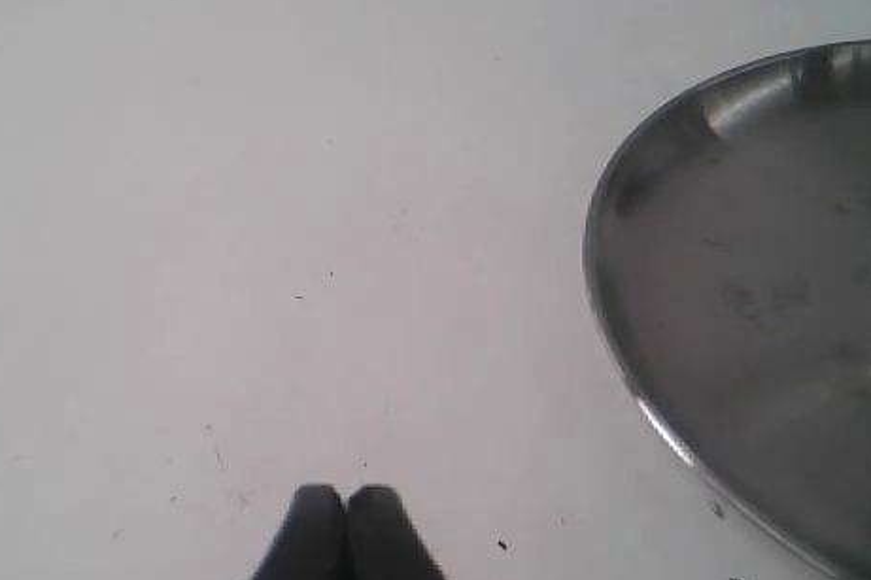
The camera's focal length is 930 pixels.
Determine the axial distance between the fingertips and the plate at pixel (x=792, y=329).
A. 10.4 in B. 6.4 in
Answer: B
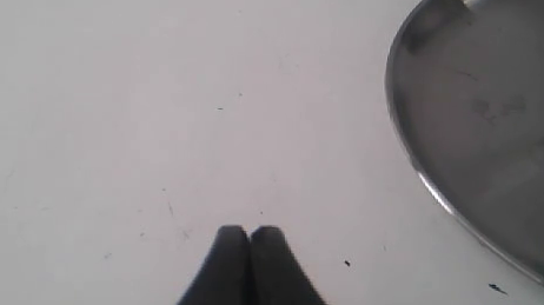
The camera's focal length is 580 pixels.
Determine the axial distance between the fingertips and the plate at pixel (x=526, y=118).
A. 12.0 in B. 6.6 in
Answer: B
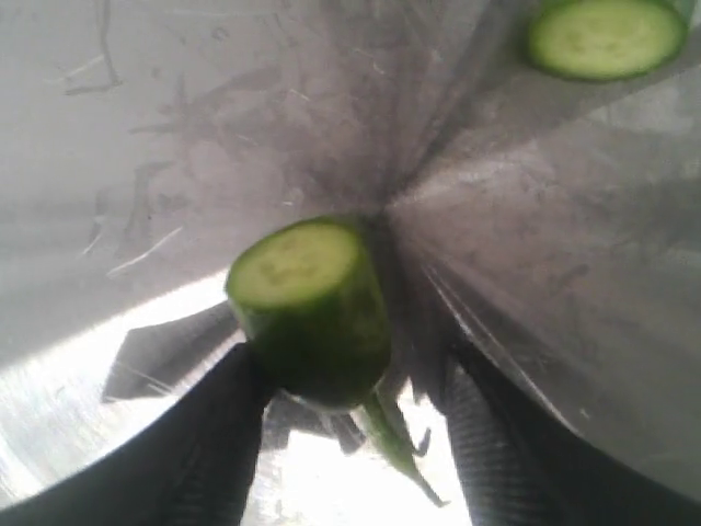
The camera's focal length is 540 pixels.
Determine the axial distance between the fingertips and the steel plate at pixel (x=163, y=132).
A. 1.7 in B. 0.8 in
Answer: B
